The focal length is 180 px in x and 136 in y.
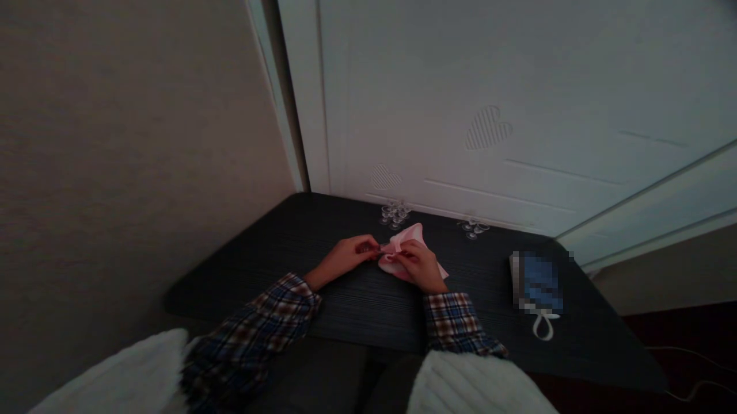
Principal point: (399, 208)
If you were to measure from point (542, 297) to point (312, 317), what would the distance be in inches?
16.17

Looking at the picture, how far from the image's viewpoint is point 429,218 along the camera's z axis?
540 millimetres

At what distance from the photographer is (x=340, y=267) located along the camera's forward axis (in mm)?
301

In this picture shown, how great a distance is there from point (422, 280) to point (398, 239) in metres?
0.098

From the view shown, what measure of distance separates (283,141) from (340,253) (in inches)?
13.54

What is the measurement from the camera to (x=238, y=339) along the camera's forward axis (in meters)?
0.203

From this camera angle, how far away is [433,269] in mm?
310

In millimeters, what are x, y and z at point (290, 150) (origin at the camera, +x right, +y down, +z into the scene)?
(-250, -178, 420)

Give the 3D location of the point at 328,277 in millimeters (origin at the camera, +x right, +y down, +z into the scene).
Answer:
(-112, 145, 288)

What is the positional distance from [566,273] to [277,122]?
0.764 metres

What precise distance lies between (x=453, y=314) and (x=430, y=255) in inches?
4.36

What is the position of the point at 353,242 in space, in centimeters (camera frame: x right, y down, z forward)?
(-8.0, 7.9, 32.1)

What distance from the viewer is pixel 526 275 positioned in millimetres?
360

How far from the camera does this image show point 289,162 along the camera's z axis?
0.442 metres

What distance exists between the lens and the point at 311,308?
0.821ft

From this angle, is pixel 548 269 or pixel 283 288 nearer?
pixel 283 288

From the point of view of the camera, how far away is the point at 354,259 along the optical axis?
31.5 cm

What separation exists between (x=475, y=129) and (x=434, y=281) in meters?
0.367

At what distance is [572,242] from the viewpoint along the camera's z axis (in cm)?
55.5
